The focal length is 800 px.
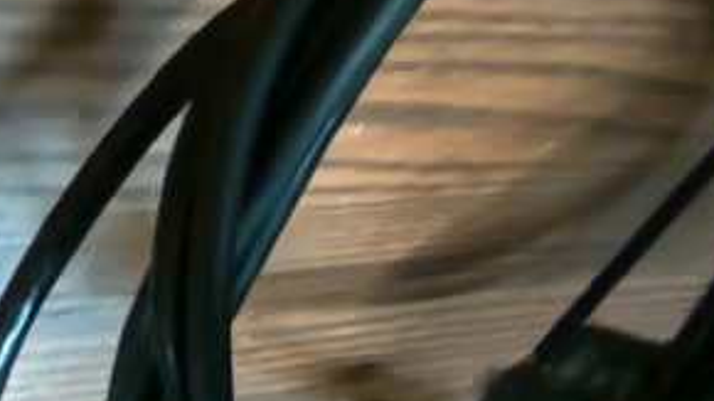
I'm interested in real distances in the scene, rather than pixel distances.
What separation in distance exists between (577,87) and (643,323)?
3.64 inches

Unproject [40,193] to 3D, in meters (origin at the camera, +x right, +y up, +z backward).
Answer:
(-0.045, 0.001, -0.109)

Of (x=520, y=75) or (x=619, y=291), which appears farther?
(x=619, y=291)

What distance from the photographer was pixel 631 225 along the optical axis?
0.18 metres

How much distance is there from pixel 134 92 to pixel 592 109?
83 millimetres

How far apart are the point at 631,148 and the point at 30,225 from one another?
11.1 centimetres

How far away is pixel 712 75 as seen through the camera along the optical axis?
0.16 m

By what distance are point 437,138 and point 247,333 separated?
5.0 cm

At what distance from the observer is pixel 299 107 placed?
0.256ft

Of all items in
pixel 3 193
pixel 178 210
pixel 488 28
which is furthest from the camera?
pixel 488 28

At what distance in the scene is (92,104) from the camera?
104 mm

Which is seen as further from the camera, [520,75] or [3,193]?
[520,75]

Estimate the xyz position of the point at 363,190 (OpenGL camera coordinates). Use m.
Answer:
(0.001, 0.002, -0.137)

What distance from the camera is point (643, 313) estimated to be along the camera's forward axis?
0.21m

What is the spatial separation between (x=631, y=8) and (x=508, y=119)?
25 mm

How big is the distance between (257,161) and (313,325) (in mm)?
81

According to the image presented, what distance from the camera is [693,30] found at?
14.7 cm

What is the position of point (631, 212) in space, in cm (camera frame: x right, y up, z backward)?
(5.6, -0.3, -17.7)

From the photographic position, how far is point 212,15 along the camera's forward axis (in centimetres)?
10.4

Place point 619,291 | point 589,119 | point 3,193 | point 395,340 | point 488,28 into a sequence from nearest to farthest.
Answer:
point 3,193, point 488,28, point 589,119, point 395,340, point 619,291

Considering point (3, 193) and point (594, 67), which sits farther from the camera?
point (594, 67)

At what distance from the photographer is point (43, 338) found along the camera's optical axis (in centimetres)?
12.6

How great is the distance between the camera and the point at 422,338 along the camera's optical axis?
175 mm
